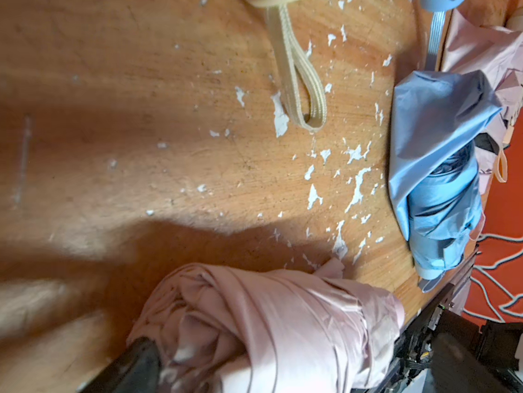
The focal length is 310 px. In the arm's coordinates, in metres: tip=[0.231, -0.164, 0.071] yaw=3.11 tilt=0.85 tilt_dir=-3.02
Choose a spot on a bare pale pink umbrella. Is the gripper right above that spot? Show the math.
Bare pale pink umbrella: pixel (259, 354)
Spot straight below the gripper: (257, 322)
Gap right in the image ≈ -0.005 m
Gap up in the image ≈ -0.005 m
Image right, in the arm's axes = (cos(yaw), sin(yaw)) = (cos(3.11), sin(3.11)) = (-1.000, 0.032)
Image up, in the arm's axes = (-sin(yaw), cos(yaw)) = (-0.032, -1.000)
Move = gap right * image right + gap up * image up = -0.005 * (-1.000, 0.032) + (-0.005) * (-0.032, -1.000) = (0.005, 0.005) m
Goal = tip + move = (0.231, -0.164) + (0.005, 0.005) = (0.236, -0.159) m
Length of the move = sqrt(0.005^2 + 0.005^2) = 0.007 m
Lined up (within 0.02 m)? 0.007 < 0.02, so yes
